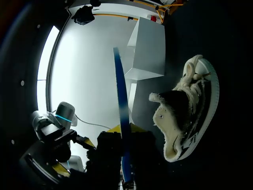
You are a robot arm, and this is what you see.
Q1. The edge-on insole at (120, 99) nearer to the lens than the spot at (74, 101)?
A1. Yes

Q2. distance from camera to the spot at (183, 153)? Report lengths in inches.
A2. 4.6 inches

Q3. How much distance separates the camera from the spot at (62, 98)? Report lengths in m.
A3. 1.377 meters

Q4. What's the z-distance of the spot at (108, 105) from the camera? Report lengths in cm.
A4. 156.5 centimeters

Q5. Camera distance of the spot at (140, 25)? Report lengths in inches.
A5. 10.8 inches

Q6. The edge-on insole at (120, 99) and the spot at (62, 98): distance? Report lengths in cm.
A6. 188.4 centimeters

